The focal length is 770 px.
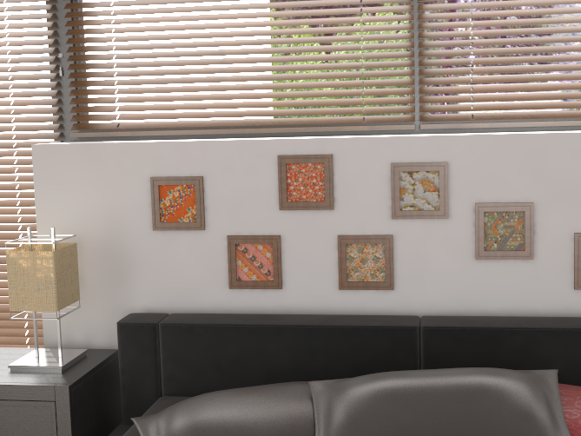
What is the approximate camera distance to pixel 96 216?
2954mm

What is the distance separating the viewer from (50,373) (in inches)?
107

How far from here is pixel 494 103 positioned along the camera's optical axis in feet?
9.54

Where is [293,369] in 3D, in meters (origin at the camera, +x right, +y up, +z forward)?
(0.01, -0.52, 2.69)

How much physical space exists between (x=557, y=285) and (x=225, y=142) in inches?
50.8

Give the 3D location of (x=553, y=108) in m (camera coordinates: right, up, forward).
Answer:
(0.99, 0.41, 2.84)

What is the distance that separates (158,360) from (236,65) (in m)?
1.20

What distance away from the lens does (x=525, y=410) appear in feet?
6.67

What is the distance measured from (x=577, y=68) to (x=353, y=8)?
88 cm

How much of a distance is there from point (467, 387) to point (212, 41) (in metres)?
1.72

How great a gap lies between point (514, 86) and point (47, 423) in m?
2.05

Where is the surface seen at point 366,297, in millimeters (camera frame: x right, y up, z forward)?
(279, -288, 2801)

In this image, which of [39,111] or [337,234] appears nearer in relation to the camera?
[337,234]

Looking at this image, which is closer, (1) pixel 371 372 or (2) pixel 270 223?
(1) pixel 371 372

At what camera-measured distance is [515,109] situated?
9.42 ft

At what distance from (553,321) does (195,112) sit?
1591 millimetres

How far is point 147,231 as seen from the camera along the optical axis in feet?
9.60

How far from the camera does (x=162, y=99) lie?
3131 millimetres

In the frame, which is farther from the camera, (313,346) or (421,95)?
(421,95)

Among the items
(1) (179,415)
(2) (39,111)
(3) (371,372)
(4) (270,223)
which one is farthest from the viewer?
(2) (39,111)

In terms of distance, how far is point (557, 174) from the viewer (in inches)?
103

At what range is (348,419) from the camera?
209cm

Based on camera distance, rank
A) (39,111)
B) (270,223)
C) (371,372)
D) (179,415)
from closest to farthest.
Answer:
(179,415) → (371,372) → (270,223) → (39,111)
